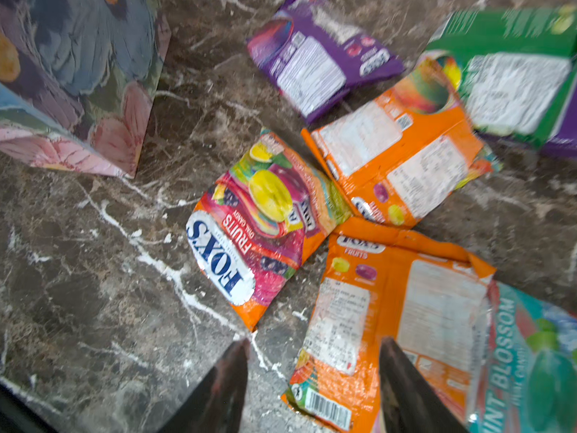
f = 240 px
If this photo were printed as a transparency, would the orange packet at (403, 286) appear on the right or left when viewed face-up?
right
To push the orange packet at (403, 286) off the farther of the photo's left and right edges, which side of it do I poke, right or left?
right
